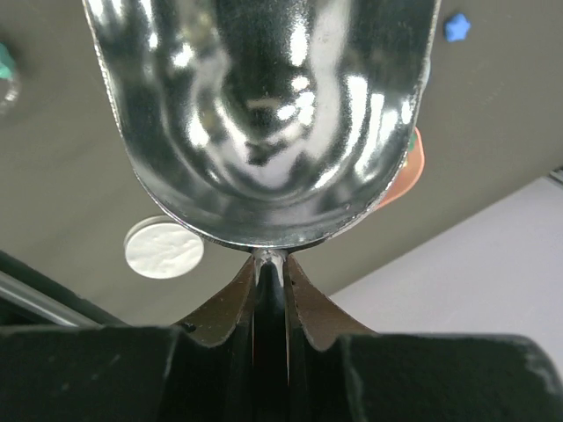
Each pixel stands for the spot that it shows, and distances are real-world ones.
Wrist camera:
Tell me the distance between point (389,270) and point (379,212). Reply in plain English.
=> Measured point to point, point (389,270) and point (379,212) are 6.2 inches apart.
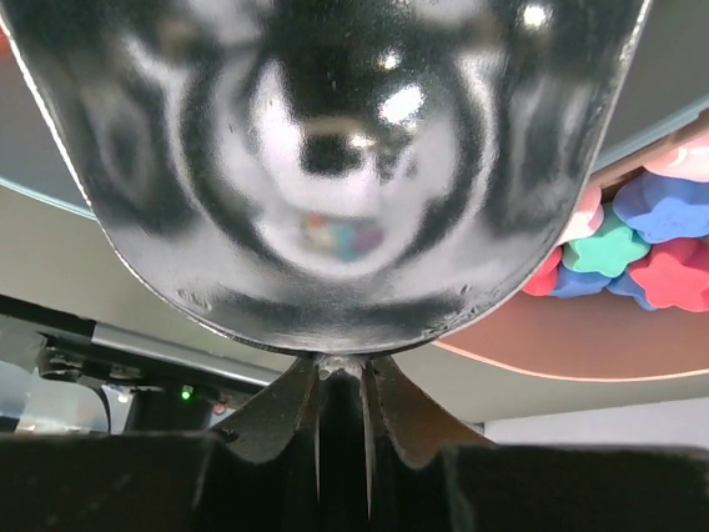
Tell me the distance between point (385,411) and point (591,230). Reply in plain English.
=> Measured point to point, point (385,411) and point (591,230) are 2.9 inches apart.
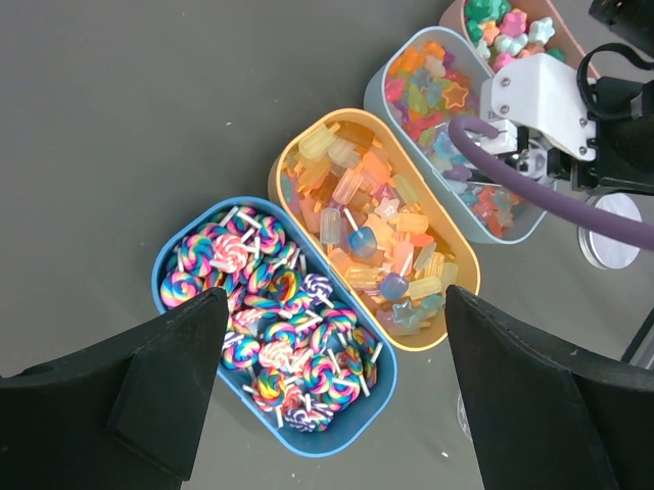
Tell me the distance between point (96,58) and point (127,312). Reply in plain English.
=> Measured point to point, point (96,58) and point (127,312) are 6.8 inches apart.
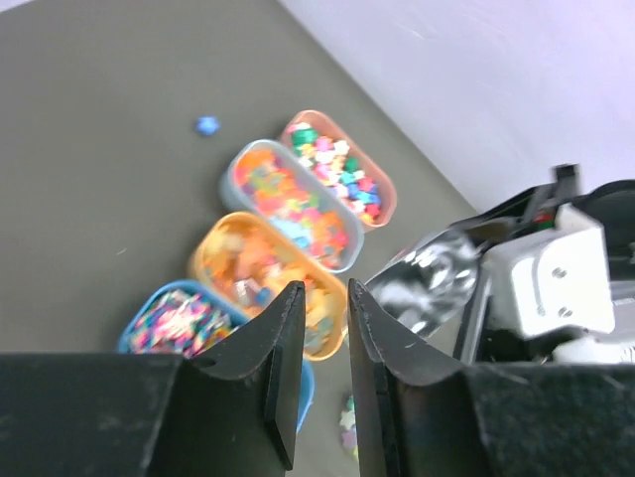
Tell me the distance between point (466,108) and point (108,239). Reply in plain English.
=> Measured point to point, point (466,108) and point (108,239) are 24.4 inches apart.
